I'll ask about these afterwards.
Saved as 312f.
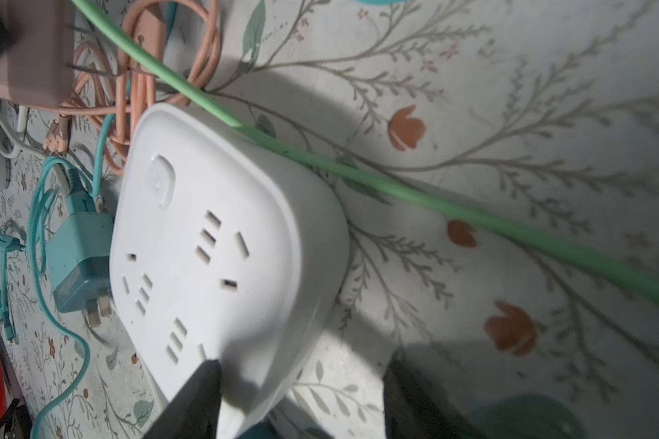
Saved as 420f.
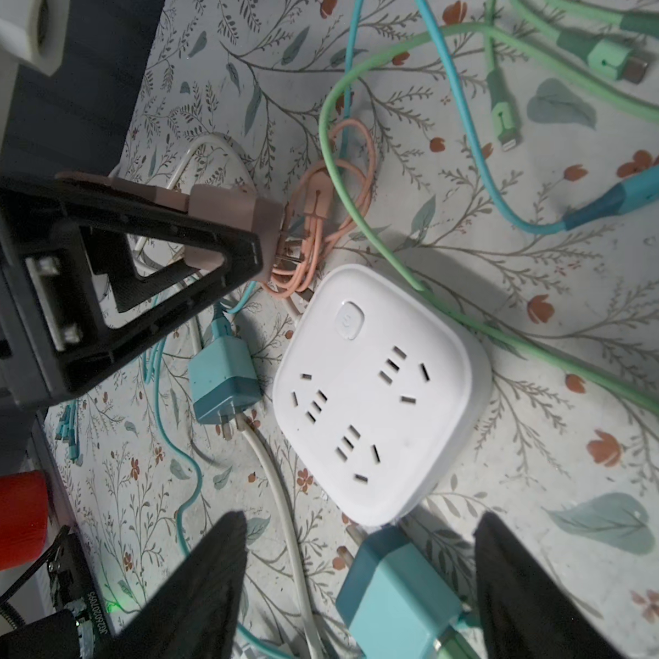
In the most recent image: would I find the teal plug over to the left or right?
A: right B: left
B
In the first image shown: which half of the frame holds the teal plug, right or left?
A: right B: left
B
